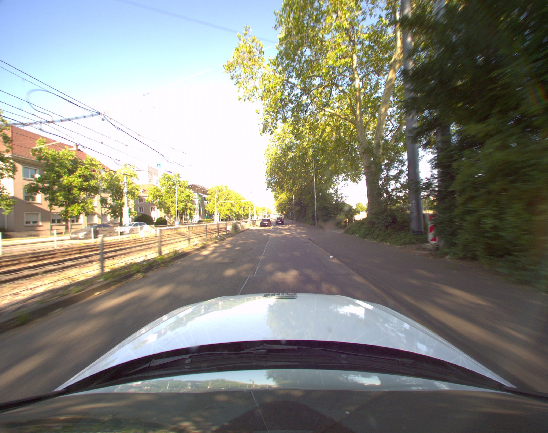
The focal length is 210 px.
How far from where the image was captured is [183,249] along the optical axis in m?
9.33

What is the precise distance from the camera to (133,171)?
4347cm

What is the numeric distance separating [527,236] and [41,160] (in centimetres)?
4698

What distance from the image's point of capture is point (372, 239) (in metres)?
10.8

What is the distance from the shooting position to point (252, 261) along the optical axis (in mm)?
7349

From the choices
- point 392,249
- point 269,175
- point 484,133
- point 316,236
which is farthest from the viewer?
point 269,175

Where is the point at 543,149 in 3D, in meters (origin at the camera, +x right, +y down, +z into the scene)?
(3.67, -0.89, 2.83)

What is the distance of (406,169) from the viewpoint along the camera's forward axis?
945cm

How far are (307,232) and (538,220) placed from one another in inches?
653

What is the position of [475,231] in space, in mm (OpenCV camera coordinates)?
(4878, 391, 5065)

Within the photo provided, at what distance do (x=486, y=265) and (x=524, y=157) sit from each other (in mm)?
2832

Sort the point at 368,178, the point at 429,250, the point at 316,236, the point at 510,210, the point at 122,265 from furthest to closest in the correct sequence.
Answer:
the point at 316,236 > the point at 368,178 > the point at 429,250 > the point at 122,265 > the point at 510,210

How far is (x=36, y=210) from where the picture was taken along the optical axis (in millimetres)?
33045

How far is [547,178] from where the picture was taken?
299 cm

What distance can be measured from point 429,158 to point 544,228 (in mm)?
2575

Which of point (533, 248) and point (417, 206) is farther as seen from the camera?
point (417, 206)

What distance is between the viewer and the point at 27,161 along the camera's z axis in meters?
32.1

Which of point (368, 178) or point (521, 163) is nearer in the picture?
point (521, 163)

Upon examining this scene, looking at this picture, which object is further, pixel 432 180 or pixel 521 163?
pixel 432 180

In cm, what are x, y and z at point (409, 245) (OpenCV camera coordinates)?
(531, 122, 826)

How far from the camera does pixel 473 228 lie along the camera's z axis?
16.3 ft

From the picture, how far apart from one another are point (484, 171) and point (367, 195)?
7.37 metres

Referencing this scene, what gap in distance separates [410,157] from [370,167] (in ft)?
9.74
